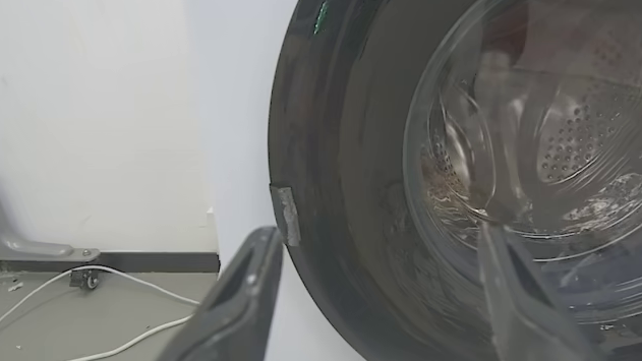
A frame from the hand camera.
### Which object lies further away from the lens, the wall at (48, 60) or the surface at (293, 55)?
The wall at (48, 60).

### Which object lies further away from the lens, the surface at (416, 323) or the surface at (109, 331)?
The surface at (109, 331).

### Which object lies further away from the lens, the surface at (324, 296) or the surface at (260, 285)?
The surface at (324, 296).

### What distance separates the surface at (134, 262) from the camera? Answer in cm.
118.6 centimetres.

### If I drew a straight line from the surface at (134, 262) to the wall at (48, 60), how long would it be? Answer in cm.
45.5 centimetres.

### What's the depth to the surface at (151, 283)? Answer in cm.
115.0 centimetres.

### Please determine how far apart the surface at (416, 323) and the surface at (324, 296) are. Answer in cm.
8.2 centimetres.

